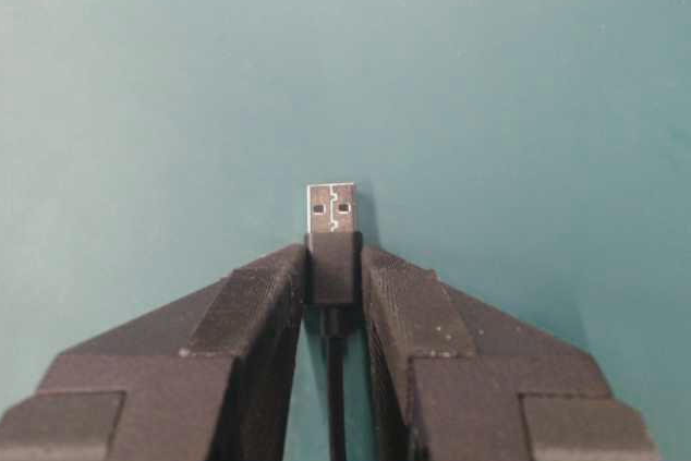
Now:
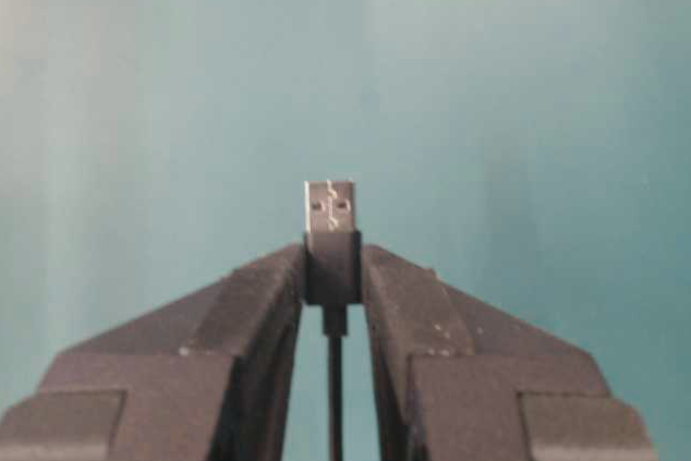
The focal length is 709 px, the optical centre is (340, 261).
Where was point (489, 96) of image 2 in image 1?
out of view
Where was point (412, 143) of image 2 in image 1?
out of view
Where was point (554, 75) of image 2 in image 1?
out of view
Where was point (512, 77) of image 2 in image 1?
out of view
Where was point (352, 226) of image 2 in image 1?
moved
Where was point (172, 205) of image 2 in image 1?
out of view
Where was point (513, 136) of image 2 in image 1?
out of view
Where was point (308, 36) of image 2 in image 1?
out of view
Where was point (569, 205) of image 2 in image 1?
out of view
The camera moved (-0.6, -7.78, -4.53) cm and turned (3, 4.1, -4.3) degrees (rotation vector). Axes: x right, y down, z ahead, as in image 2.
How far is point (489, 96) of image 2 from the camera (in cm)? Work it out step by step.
Same point in image 1: out of view, so can't triangulate
Depth by eye ≈ 23.8 cm
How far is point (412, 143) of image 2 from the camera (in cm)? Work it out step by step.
Same point in image 1: out of view, so can't triangulate
Depth by eye ≈ 23.6 cm
